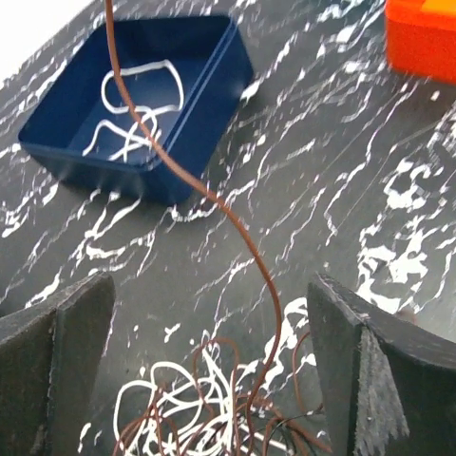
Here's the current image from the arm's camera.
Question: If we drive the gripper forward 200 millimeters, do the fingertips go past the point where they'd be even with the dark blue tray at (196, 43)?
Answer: No

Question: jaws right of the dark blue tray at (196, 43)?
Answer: Yes

